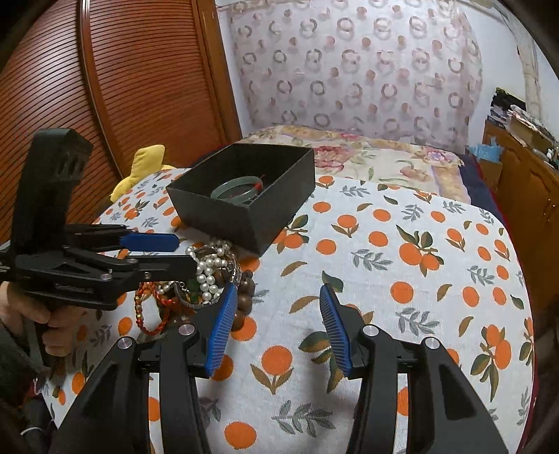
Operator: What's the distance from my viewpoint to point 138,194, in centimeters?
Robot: Roughly 37.0 centimeters from the viewpoint.
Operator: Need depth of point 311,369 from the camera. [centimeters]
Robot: Depth: 12.2 centimeters.
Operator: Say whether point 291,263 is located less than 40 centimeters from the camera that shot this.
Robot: yes
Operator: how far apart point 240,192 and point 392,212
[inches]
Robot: roughly 7.7 inches
